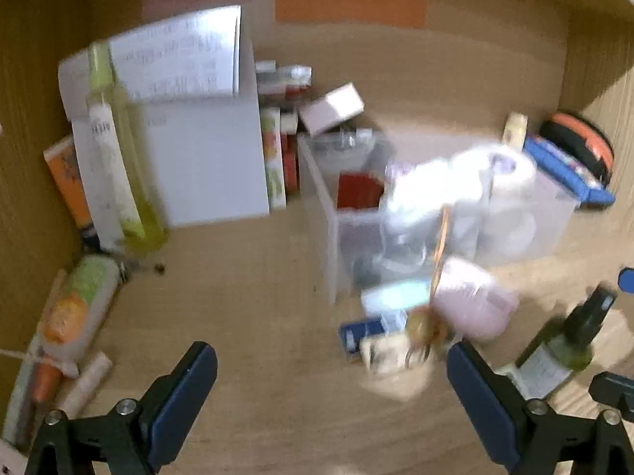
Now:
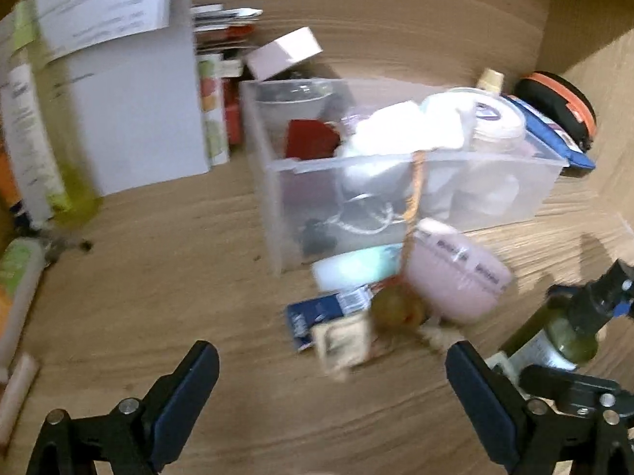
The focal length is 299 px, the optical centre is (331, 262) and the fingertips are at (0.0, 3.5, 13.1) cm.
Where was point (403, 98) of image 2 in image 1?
[435, 152]
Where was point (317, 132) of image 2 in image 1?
[363, 183]
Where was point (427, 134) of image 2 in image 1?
[452, 189]
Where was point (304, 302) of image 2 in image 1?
[354, 324]
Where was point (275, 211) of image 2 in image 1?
[331, 250]
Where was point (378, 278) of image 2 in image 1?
[413, 306]
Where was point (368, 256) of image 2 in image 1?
[405, 288]
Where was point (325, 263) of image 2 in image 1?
[371, 293]
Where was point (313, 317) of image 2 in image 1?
[361, 335]
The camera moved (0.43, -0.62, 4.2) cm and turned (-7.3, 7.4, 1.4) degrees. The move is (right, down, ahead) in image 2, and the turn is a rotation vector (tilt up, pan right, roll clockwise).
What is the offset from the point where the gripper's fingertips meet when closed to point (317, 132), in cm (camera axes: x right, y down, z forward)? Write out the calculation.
Match in image 1: (363, 183)
Lens distortion: small
With the camera's turn undone = (363, 183) rotated by (7.3, -7.4, -1.4) degrees = (322, 141)
Shift in y = 141 − 132 = 9 px, too small to triangulate
Depth by eye ≈ 22.5 cm
Right of the camera ≈ -1.1 cm
Down from the camera ≈ -10.4 cm
Offset = (right, down, depth) − fingertips = (-1.1, -10.4, 22.5) − (0.0, 3.5, 13.1) = (-1.1, -13.9, 9.4) cm
Is that point where the fingertips would close? no
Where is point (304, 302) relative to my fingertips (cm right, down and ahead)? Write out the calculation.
Match in image 1: (354, 324)
Lens distortion: small
With the camera's turn undone = (354, 324) rotated by (7.3, -7.4, -1.4) degrees = (316, 285)
Shift in y = 285 − 302 = -17 px
Pixels from centre = 285 − 262 = 23 px
Depth = (focal length × move down − pixels from centre × move ahead) / shift = (299 × (-0.62) − 23 × 4.2) / (-17) = (-185.38 − 96.6) / (-17) = -281.98 / (-17) = 16.6 cm
Right of the camera = (x − centre x) × depth / focal length = (304 − 331) × 16.6 / 299 = -1.5 cm
Down from the camera = (y − centre y) × depth / focal length = (302 − 262) × 16.6 / 299 = 2.2 cm
Offset = (right, down, depth) − fingertips = (-1.5, 2.2, 16.6) − (0.0, 3.5, 13.1) = (-1.5, -1.3, 3.5) cm
Is that point where the fingertips would close? no
